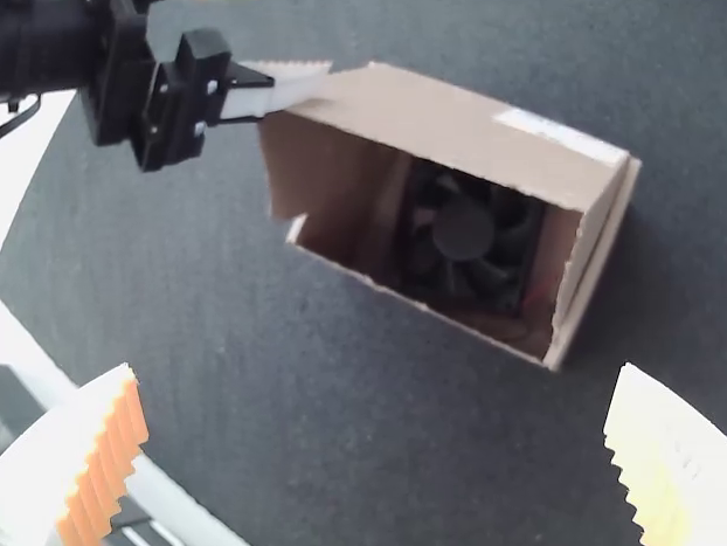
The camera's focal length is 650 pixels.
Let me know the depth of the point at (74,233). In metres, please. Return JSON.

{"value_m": 0.572}

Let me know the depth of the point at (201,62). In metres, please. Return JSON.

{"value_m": 0.255}

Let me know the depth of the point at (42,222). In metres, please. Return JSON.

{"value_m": 0.593}

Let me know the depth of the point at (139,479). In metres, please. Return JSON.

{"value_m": 0.504}

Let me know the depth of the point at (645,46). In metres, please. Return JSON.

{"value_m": 0.419}

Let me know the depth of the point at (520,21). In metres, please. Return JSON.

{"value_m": 0.455}

